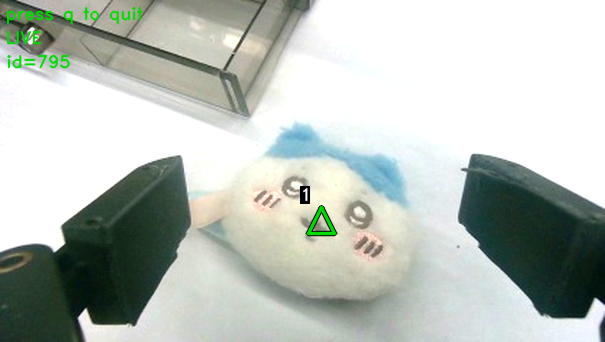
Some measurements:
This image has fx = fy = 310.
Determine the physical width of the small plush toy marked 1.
Around 2.4 inches.

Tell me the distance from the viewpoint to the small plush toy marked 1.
Around 3.4 inches.

